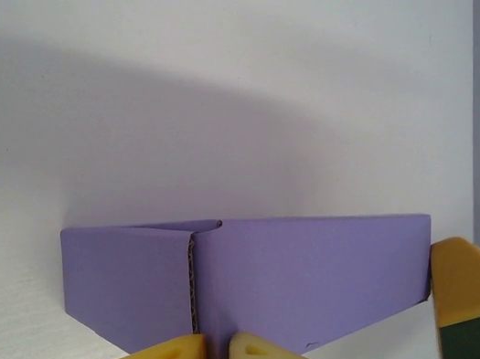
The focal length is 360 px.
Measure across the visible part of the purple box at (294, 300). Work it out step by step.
Actual span ~ 17.4 cm
Opposite edges: (66, 307), (426, 296)
Span in pixels = sqrt((426 - 66)**2 + (307 - 296)**2) = 360 px
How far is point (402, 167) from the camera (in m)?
0.368
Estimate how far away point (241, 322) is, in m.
0.092
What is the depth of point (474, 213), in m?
0.518
